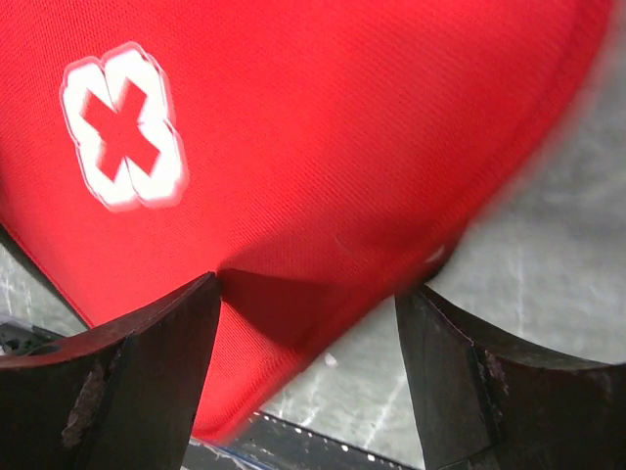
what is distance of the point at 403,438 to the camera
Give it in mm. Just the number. 258
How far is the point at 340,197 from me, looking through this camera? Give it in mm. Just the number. 115
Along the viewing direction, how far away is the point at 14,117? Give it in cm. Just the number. 16.5
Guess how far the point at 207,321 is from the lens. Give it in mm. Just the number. 131
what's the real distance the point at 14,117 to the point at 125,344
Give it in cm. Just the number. 14.5
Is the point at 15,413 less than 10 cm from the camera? Yep
